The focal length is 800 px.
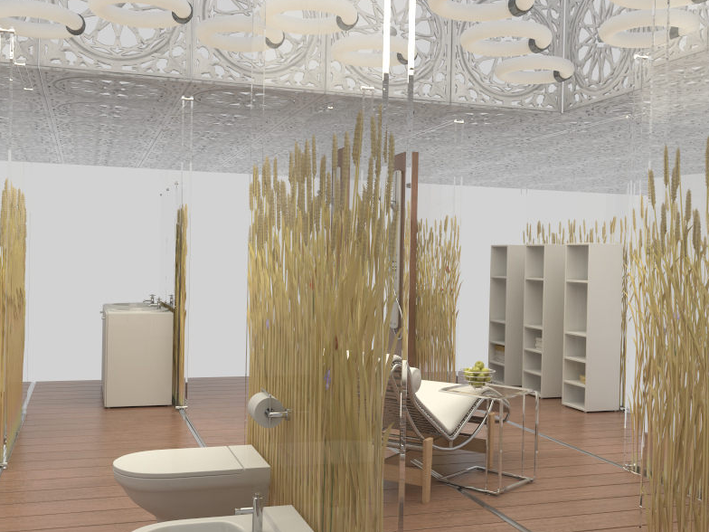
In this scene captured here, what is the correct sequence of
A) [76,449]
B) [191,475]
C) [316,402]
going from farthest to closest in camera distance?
1. [76,449]
2. [191,475]
3. [316,402]

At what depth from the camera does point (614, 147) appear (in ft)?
23.7

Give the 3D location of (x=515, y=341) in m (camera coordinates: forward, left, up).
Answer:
(8.32, -1.67, -0.78)

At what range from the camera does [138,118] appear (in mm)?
8807

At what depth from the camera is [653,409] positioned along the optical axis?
295cm

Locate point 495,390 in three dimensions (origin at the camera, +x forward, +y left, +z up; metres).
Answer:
(4.63, -0.81, -0.72)

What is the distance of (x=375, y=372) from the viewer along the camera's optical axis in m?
2.13

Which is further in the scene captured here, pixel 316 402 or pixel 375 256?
pixel 316 402

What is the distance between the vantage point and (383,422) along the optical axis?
2.27 metres

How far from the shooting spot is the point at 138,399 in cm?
672

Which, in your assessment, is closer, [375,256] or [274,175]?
[375,256]

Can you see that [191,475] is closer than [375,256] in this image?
No

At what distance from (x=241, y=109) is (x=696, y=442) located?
627 cm

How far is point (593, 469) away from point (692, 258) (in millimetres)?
2649

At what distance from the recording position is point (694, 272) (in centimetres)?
277

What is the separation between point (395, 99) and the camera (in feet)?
7.30

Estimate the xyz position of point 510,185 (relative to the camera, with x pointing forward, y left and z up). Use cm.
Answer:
(1547, -300, 156)

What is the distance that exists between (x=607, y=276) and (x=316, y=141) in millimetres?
4896

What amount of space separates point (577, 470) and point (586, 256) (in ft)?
9.18

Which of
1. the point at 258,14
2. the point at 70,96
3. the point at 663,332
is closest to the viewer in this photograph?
the point at 663,332

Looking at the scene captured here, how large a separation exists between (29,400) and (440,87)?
186 inches

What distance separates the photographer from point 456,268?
24.4 ft

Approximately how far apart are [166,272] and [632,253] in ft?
13.8
